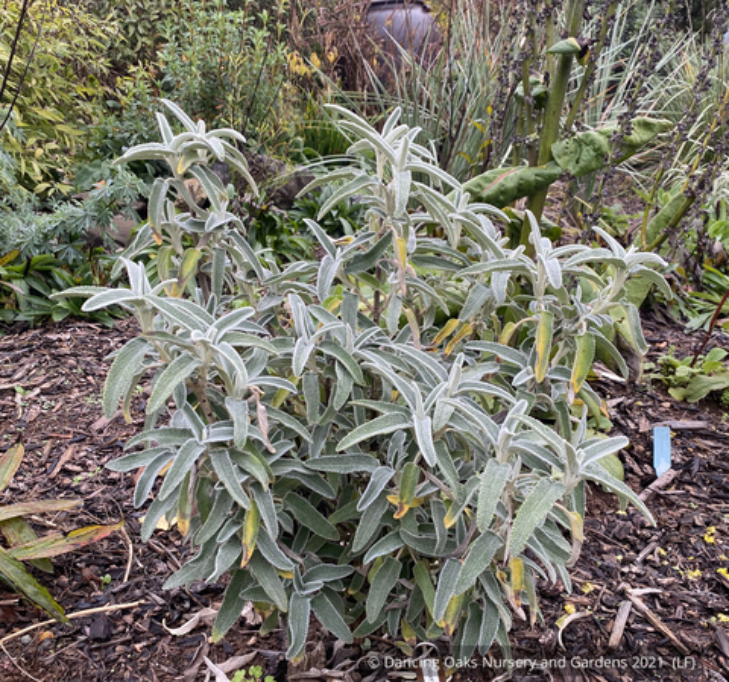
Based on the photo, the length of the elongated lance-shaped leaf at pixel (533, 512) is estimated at 0.08 m.
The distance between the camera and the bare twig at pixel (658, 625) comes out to 1.22 m.
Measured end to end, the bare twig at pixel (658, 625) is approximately 0.11 m.
